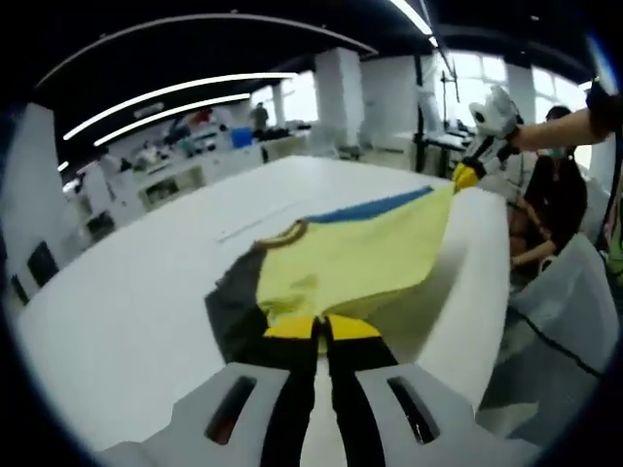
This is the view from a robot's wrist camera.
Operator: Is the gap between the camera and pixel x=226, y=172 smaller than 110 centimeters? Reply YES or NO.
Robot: NO
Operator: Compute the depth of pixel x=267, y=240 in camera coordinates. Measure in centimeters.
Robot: 42.8 centimeters
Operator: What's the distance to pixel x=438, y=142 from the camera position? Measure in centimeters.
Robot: 72.6 centimeters
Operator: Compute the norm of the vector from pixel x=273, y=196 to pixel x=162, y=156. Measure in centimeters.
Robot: 563.0 centimeters
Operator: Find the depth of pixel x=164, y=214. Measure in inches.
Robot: 26.8 inches
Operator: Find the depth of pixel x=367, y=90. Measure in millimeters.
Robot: 3971 millimeters
